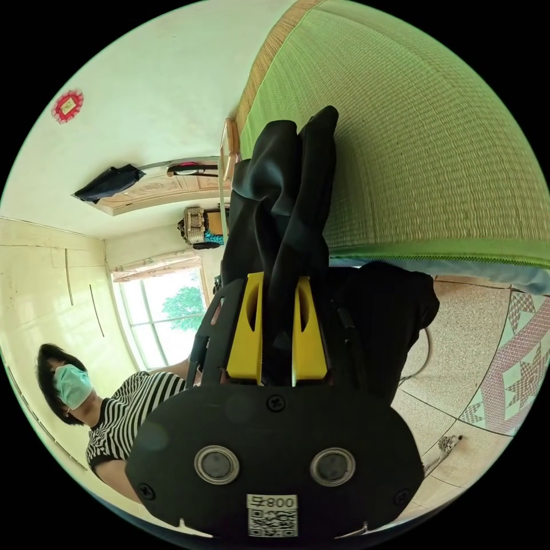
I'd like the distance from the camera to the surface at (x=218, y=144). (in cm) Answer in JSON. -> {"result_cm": 128.7}
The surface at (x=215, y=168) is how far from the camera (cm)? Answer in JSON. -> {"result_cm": 156.6}
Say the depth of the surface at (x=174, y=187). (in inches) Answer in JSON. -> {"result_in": 81.1}
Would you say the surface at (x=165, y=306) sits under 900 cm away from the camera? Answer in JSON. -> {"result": true}
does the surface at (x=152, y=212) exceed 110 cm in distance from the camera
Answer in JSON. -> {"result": true}
